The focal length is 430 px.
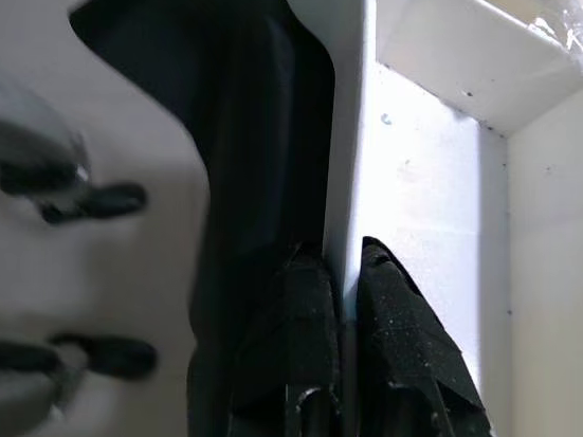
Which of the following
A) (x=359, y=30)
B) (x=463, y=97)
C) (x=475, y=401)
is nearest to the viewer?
(x=475, y=401)

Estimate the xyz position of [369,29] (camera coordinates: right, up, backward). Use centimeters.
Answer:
(1.8, 4.3, -9.5)

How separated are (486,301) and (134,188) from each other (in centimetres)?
65.9

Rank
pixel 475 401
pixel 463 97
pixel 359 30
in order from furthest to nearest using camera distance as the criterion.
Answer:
1. pixel 463 97
2. pixel 359 30
3. pixel 475 401

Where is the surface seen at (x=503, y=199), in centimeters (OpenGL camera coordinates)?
(11.1, 1.0, -22.2)

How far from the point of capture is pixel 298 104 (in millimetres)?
119

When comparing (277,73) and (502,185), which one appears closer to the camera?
(277,73)

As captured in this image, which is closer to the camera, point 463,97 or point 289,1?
point 289,1

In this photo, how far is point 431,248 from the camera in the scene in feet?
0.621

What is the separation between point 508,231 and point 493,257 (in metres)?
0.020

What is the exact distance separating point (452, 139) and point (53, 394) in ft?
1.583

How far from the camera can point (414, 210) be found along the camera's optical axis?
0.633 feet

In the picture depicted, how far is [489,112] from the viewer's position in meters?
0.223

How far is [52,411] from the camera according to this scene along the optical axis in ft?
1.593

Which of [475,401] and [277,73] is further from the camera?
[277,73]

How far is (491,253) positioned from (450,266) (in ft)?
0.094

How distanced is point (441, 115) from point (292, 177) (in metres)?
0.136

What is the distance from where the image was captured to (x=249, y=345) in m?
0.070

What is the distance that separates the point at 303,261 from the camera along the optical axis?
8.3 cm

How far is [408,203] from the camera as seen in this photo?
193 millimetres

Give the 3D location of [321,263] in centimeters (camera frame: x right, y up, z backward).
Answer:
(0.6, -0.9, -8.2)

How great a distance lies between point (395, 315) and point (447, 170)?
6.23 inches

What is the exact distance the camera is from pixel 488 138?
0.748ft
